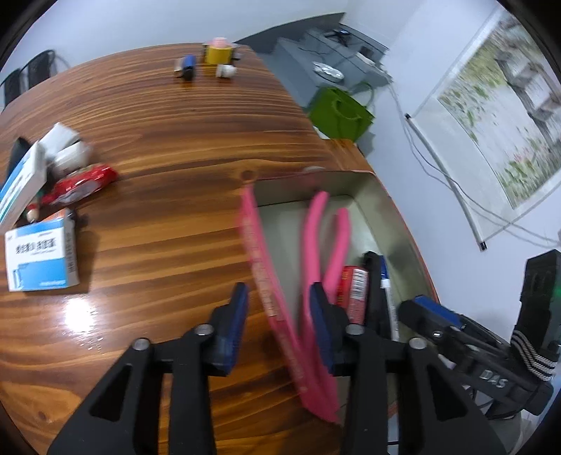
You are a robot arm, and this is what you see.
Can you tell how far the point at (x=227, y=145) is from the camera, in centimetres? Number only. 27.3
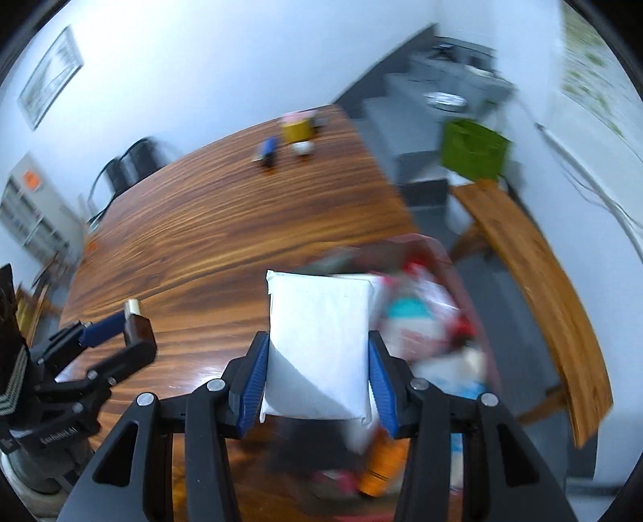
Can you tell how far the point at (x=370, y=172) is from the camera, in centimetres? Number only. 41.3
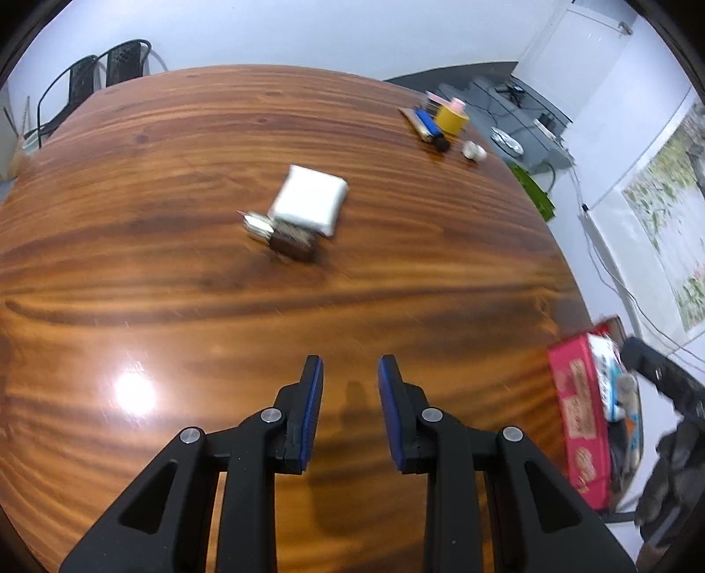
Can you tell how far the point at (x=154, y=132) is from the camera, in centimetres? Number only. 24.7
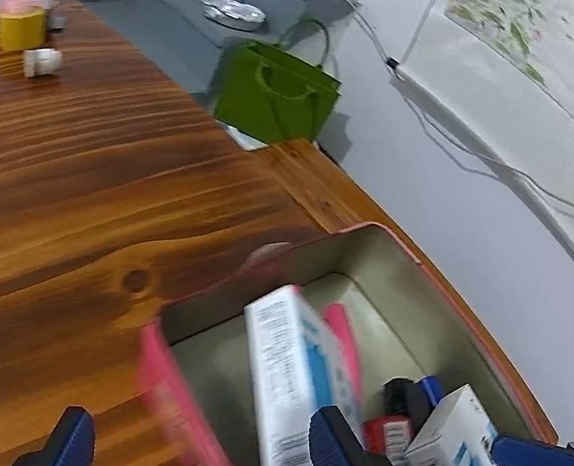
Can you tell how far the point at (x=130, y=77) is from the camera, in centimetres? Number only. 42.2
